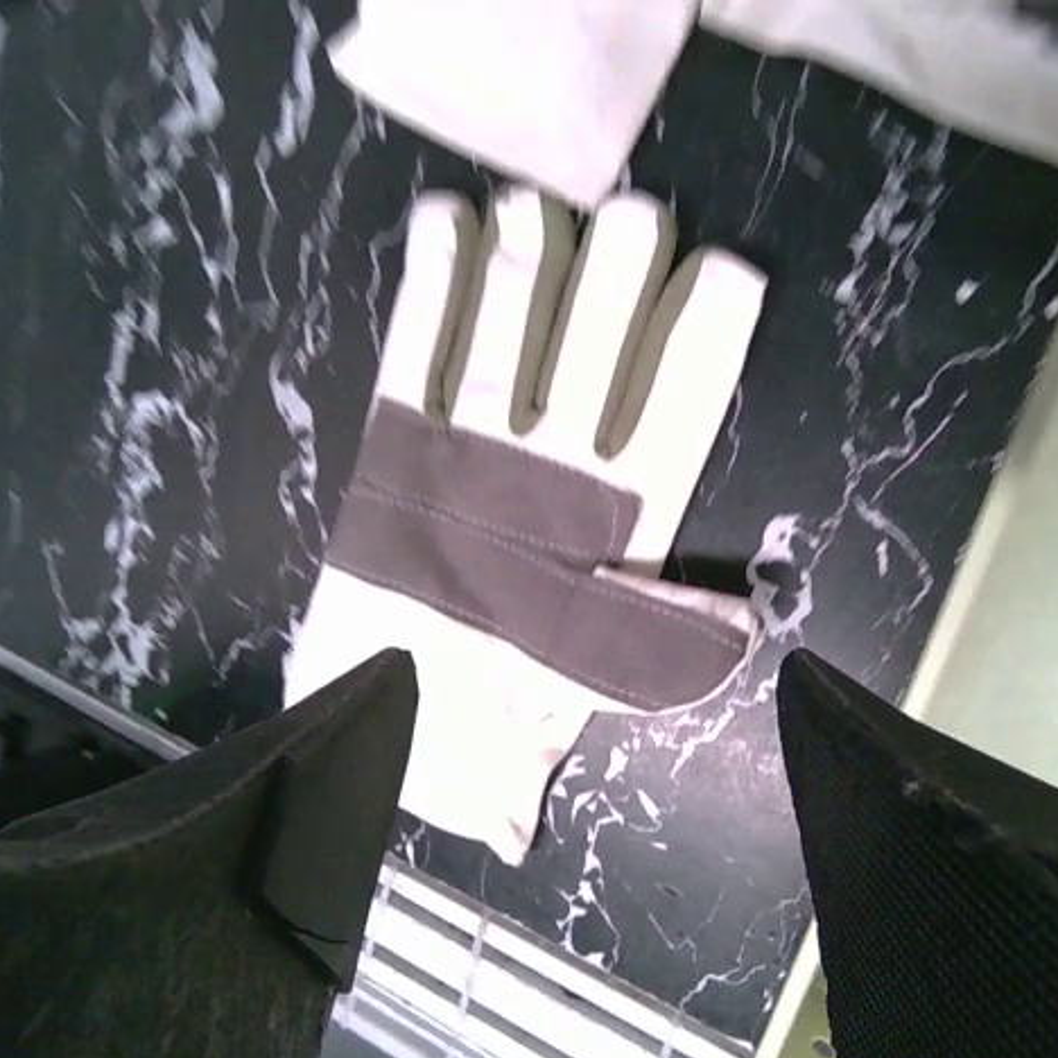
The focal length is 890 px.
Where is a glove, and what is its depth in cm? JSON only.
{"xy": [557, 383], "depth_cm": 32.5}
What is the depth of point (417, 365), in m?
0.341
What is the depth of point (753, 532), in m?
0.314
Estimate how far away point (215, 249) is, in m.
0.380
